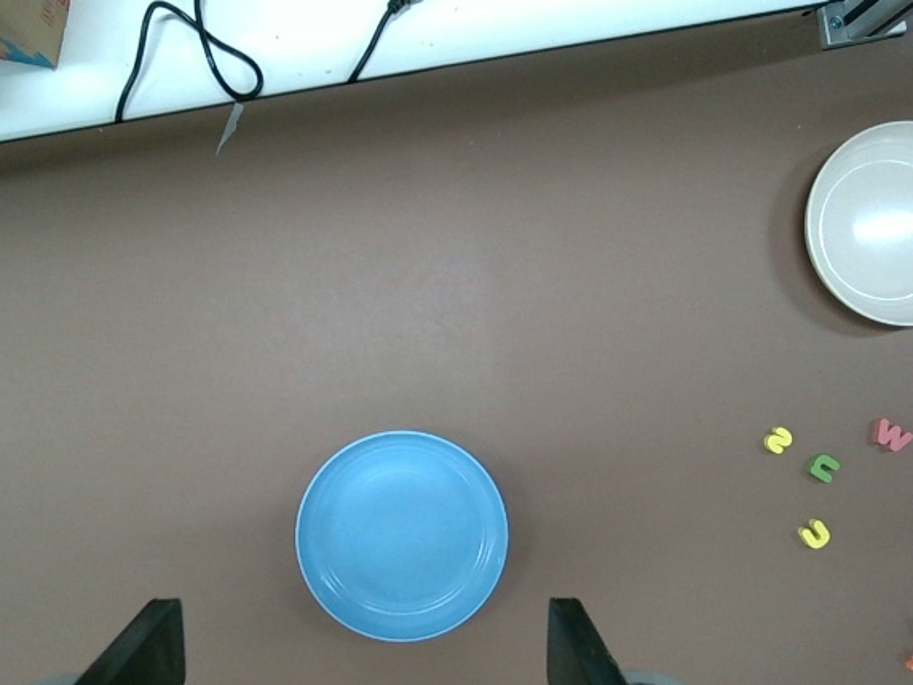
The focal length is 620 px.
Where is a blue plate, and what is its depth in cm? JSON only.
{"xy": [399, 526], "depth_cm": 59.6}
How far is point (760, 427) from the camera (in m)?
0.609
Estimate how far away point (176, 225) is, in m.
0.600
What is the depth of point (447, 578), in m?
0.595
